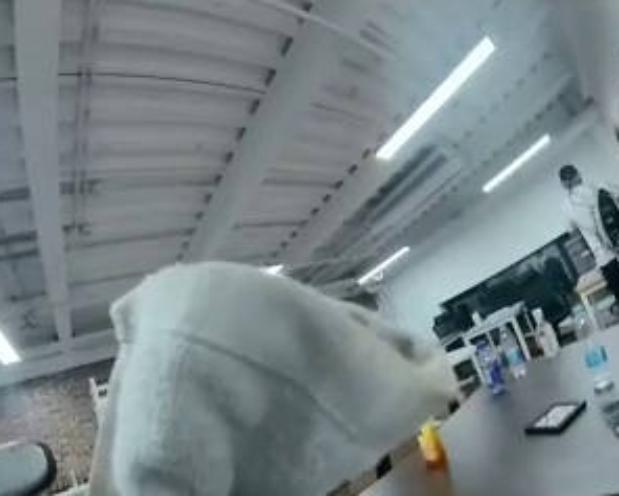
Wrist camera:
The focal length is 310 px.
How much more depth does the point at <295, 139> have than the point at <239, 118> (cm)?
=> I'd say 64 centimeters.
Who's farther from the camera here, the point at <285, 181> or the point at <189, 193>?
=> The point at <285, 181> lies farther out.
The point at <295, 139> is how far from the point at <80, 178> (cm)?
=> Around 199 centimeters, point to point.
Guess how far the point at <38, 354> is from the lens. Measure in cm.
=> Looks like 287 centimeters.
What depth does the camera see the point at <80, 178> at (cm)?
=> 201 centimeters, roughly.
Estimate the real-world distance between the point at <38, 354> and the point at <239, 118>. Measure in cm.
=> That's roughly 373 centimeters.
